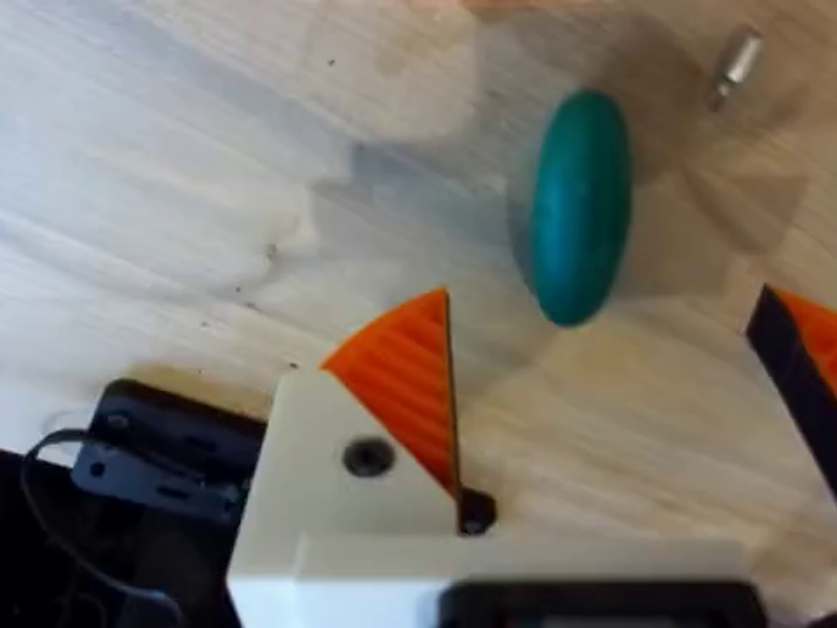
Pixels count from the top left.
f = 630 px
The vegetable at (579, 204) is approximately 3.2cm in width.
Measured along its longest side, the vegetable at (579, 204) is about 8.5cm.
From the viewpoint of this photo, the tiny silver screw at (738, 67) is 21.7cm away.
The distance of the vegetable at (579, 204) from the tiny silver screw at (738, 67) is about 7.4cm.
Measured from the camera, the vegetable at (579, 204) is 21.2cm away.
